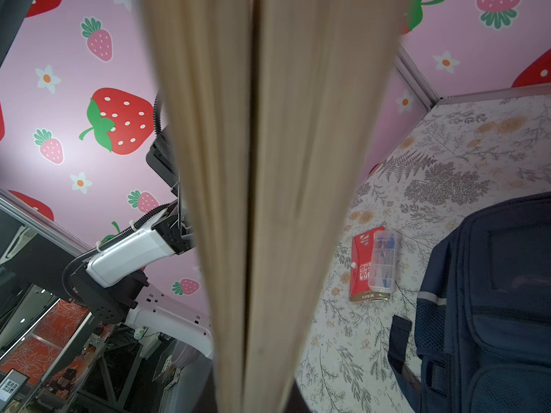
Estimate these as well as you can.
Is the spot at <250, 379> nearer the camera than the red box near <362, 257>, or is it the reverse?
spot at <250, 379>

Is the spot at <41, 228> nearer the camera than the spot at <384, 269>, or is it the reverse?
spot at <384, 269>

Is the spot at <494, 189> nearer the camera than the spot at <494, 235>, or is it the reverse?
spot at <494, 235>

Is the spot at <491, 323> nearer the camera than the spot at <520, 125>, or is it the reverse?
spot at <491, 323>

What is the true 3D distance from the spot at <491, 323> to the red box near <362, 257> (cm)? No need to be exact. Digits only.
26

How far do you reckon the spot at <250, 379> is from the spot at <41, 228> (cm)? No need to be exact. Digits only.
89

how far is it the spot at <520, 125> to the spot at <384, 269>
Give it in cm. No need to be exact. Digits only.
34

